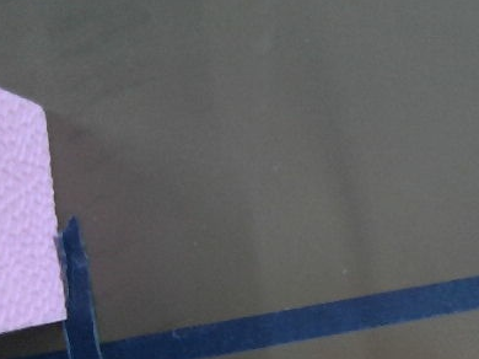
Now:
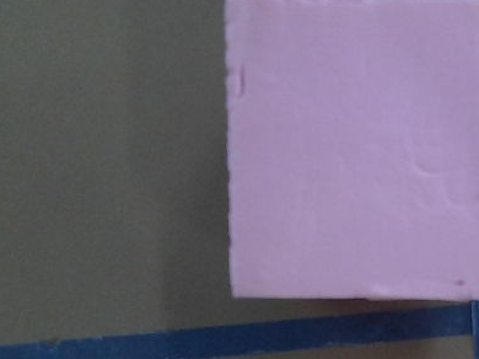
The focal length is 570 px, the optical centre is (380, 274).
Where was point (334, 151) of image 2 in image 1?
out of view
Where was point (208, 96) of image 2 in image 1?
out of view
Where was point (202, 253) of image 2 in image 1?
out of view
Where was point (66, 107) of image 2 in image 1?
out of view
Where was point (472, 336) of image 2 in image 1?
out of view
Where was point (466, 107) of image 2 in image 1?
out of view
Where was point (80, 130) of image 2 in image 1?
out of view
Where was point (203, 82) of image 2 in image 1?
out of view
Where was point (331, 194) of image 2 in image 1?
out of view
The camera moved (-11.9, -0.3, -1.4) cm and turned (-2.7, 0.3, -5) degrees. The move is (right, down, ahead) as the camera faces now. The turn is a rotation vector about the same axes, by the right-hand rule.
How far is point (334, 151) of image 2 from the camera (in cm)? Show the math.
Same point in image 1: out of view, so can't triangulate
Estimated depth ≈ 11.3 cm
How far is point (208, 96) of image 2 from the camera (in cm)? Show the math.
Same point in image 1: out of view, so can't triangulate
Estimated depth ≈ 16.8 cm
